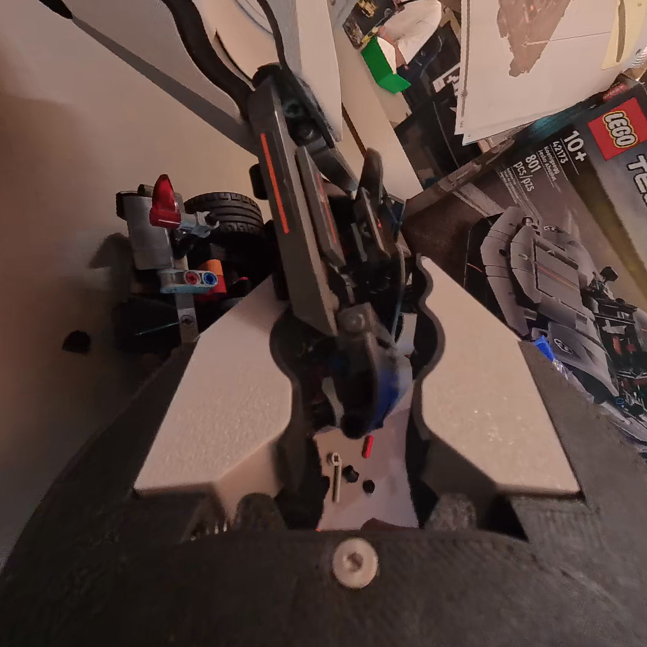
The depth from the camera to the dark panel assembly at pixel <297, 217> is 9.6 centimeters.
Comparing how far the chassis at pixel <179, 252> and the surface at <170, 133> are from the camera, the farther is the surface at <170, 133>.
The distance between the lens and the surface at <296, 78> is 10.2 centimeters.
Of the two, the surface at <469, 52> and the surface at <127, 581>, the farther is the surface at <469, 52>.
